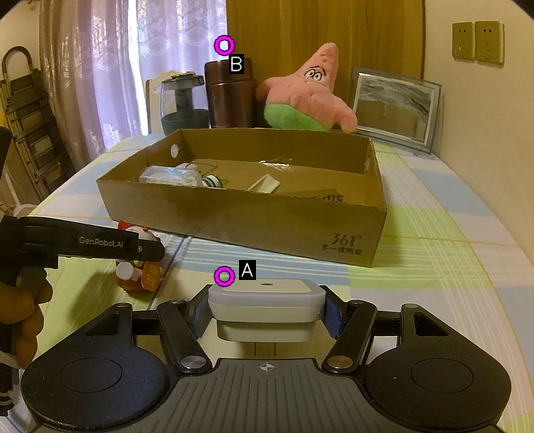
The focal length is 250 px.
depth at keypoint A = 0.221 m
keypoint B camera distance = 1.131 m
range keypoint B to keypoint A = 1.447 m
